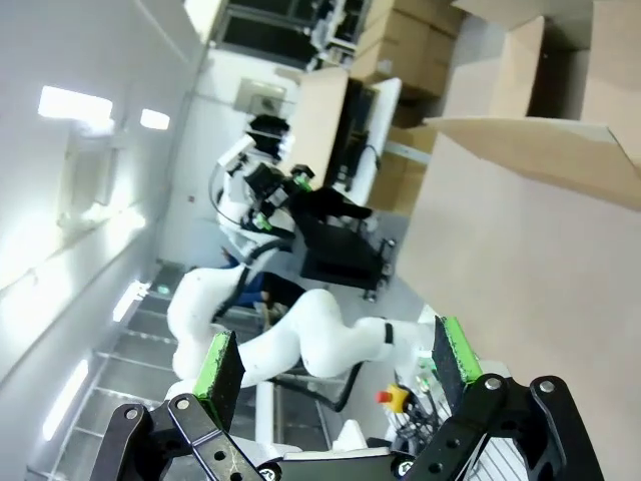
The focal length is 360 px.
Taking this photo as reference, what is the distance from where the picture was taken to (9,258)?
1.51m

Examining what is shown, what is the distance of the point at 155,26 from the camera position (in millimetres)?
2873

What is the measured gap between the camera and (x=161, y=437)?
0.09 meters

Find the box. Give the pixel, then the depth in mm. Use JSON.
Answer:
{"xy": [541, 130], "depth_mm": 295}

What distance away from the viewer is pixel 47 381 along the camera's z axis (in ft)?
6.83

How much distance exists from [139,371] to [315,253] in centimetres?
228.2

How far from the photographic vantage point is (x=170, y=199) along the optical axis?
5.11 meters

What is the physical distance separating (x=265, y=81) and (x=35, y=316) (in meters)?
4.59

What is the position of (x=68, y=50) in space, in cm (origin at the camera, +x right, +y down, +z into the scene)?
(-160.9, -126.1, 166.7)

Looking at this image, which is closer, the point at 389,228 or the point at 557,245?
the point at 557,245

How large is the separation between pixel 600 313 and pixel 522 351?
15.8 cm

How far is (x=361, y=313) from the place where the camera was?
319.9cm

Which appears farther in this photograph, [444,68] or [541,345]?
[444,68]

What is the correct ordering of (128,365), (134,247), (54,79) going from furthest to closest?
(134,247) > (128,365) > (54,79)

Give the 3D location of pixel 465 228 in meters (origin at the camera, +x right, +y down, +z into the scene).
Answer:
(0.305, -0.042, 0.732)

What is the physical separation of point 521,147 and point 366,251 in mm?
2695

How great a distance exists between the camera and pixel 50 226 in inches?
77.29

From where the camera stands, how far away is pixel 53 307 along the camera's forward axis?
2.10 meters
